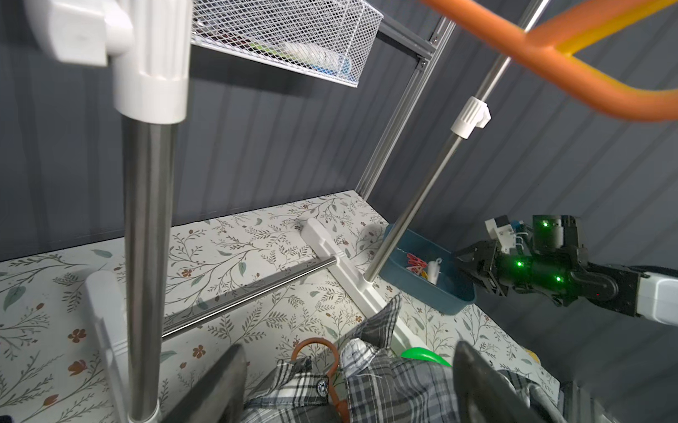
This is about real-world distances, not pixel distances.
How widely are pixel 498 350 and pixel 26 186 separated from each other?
0.861 m

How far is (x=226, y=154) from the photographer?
1.740 feet

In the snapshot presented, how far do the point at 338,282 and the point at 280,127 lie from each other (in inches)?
12.83

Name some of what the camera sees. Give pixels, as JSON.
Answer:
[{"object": "orange-brown hanger hook", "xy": [335, 355]}]

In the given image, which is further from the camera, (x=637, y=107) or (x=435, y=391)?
(x=435, y=391)

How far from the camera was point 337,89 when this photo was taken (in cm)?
61.2

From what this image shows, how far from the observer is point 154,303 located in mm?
189

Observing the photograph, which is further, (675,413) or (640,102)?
(675,413)

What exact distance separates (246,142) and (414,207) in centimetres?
33.8

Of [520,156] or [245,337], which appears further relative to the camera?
[520,156]

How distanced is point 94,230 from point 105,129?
6.60 inches

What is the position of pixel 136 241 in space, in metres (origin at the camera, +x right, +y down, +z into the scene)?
(-0.111, 0.015, 0.158)

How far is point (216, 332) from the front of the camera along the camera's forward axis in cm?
43.0

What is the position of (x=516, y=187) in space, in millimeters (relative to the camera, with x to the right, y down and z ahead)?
(430, -56, 663)

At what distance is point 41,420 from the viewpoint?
30.2cm

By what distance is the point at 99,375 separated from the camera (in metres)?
0.344

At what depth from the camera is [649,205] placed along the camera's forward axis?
0.520m

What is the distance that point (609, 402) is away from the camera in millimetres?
622
